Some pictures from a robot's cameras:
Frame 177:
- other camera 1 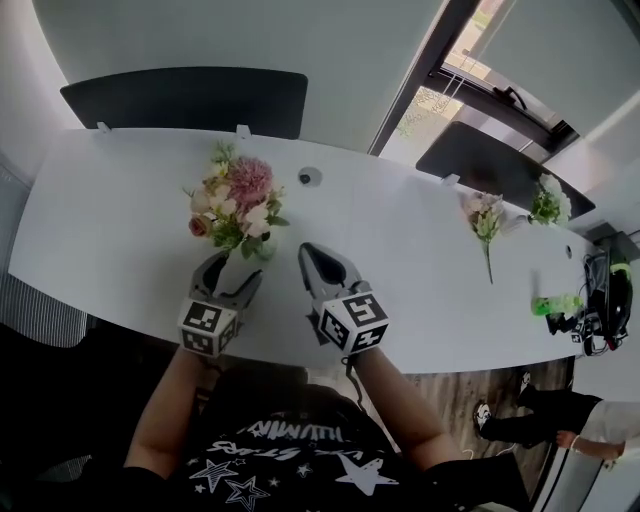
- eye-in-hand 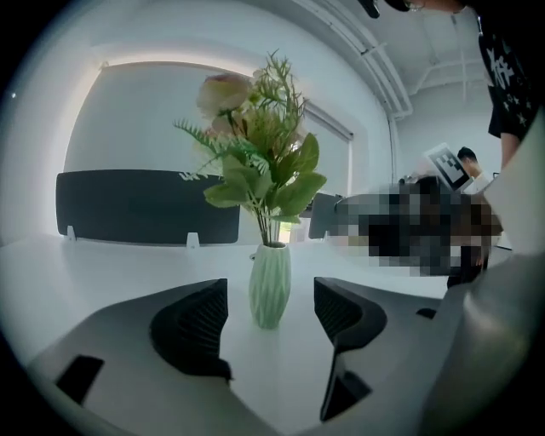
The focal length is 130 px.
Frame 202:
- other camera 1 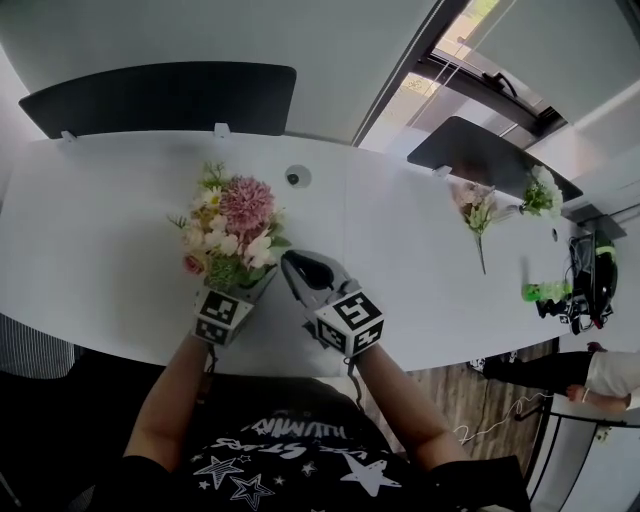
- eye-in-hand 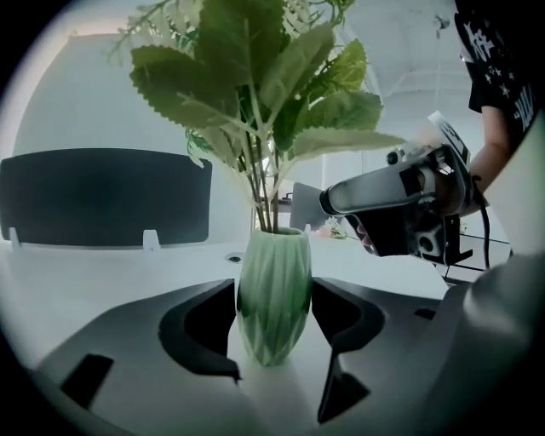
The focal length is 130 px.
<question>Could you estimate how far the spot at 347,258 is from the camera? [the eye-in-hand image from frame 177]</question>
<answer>43.3 cm.</answer>
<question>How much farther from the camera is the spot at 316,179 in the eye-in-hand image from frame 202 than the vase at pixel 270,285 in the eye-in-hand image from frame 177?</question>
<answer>99.6 cm.</answer>
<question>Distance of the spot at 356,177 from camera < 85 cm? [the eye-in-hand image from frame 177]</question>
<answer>No.</answer>
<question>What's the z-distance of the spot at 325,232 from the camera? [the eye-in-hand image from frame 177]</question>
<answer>65.6 cm.</answer>
